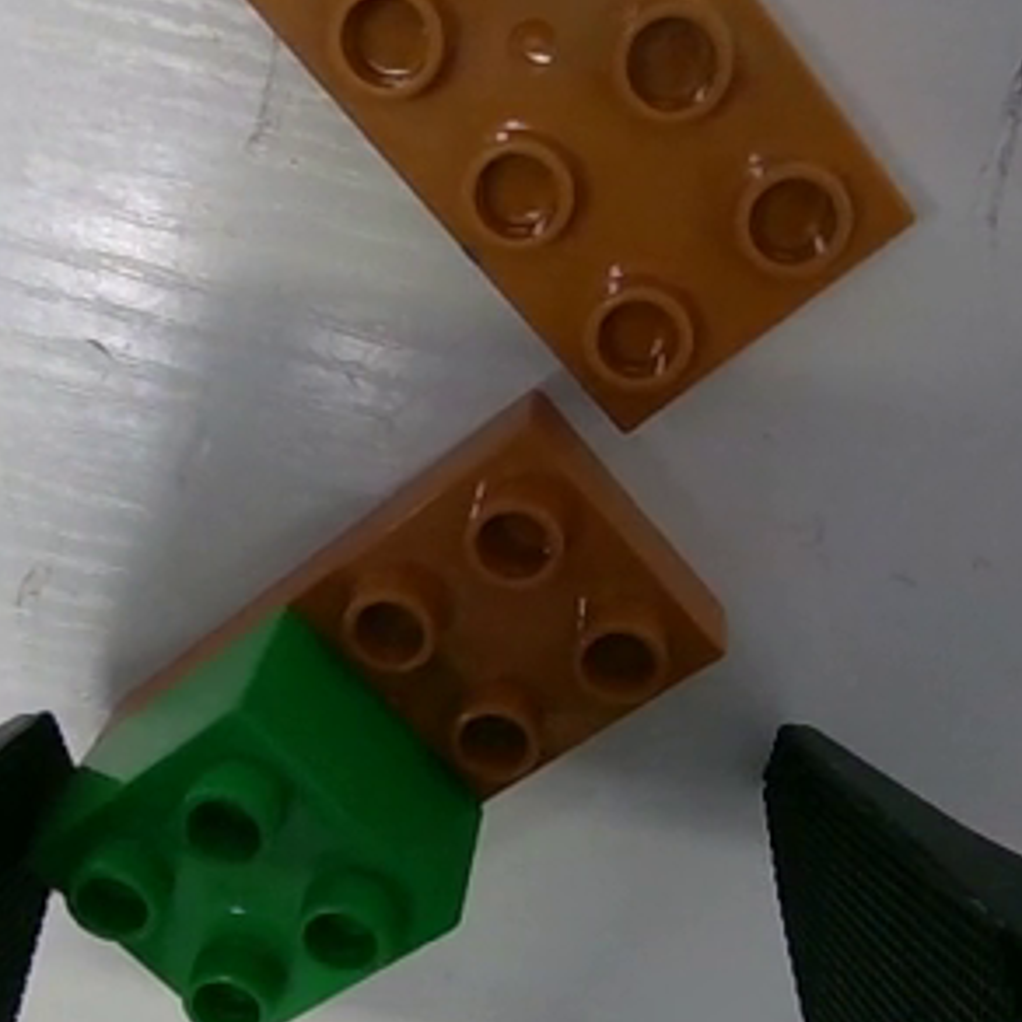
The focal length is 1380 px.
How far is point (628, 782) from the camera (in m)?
0.155
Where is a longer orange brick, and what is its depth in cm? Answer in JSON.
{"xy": [523, 54], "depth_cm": 11.2}
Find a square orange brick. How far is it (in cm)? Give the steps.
Position in the image: (523, 596)
Opposite edges: (348, 528), (533, 770)
Apparent size = √((533 − 348)² + (770 − 528)²) = 305 px
Actual size ≈ 3.1 cm
Depth = focal length × actual size / apparent size = 1380 × 3.1 / 305 = 14.0 cm
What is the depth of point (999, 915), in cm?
9.2
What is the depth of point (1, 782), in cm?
13.5
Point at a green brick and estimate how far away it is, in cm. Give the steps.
Position in the image: (267, 866)
Opposite edges: (135, 711), (382, 969)
Apparent size = √((382 − 135)² + (969 − 711)²) = 357 px
Actual size ≈ 3.6 cm
Depth = focal length × actual size / apparent size = 1380 × 3.6 / 357 = 13.9 cm
